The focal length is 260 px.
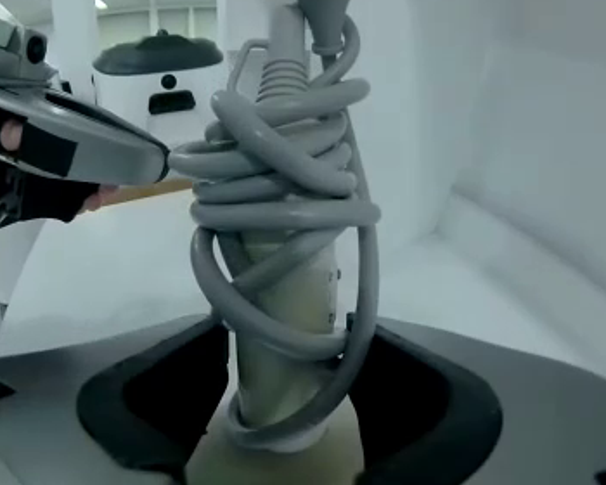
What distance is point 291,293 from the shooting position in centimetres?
7.6

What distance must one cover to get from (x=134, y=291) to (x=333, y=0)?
1.087 feet

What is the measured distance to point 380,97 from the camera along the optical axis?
18.3cm

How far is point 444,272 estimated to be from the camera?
314 millimetres

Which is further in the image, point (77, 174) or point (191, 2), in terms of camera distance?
point (191, 2)

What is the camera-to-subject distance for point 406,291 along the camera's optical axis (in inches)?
11.54

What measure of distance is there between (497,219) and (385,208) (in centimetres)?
16.3

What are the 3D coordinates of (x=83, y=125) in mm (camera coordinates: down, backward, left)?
(-51, -91, 103)

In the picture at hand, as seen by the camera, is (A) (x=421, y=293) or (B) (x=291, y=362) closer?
(B) (x=291, y=362)

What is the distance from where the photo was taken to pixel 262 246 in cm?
7.6

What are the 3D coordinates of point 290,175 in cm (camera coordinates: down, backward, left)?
(-1.8, -6.8, 0.3)

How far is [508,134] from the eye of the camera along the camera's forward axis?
24.8cm

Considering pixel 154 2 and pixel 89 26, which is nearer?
pixel 89 26

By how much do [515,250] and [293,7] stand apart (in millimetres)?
350

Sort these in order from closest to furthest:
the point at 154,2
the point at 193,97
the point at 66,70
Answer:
1. the point at 193,97
2. the point at 66,70
3. the point at 154,2

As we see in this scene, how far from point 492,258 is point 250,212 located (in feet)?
1.155

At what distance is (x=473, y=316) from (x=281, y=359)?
0.276 meters

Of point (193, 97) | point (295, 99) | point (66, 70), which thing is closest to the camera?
point (295, 99)

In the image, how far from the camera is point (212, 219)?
0.238 feet

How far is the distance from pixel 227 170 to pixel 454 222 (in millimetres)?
359

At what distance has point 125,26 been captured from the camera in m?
2.926

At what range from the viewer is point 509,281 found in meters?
0.287

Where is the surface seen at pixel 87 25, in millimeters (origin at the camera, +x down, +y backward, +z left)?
(-1141, -857, 1202)
